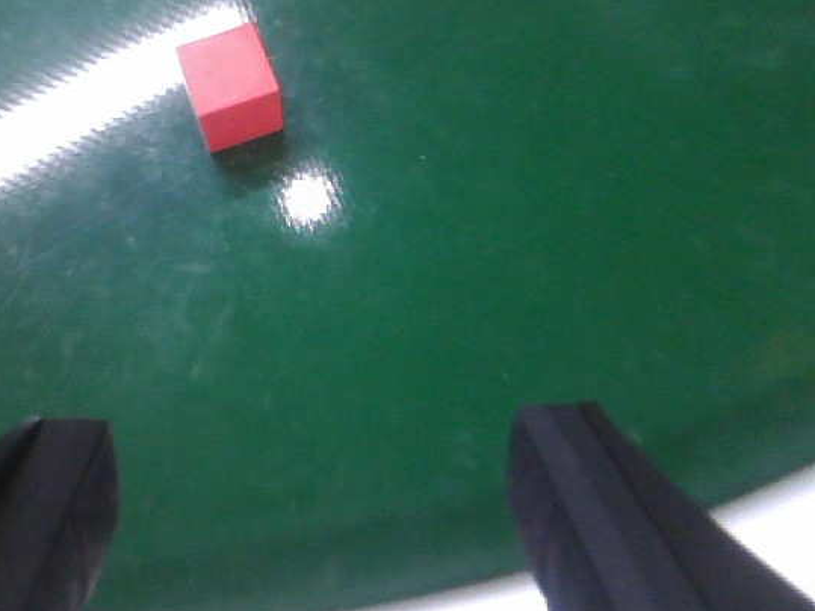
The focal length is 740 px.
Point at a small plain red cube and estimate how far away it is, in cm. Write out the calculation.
Location: (229, 85)
Edges: (214, 35), (252, 142)
Size in the image = √((252 - 214)² + (142 - 35)²) = 114 px
Physical size ≈ 4.7 cm
Depth = focal length · physical size / size in the image = 740 · 4.7 / 114 = 30.5 cm
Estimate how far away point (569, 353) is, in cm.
30.0
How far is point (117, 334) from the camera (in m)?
0.303
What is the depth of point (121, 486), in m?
0.286
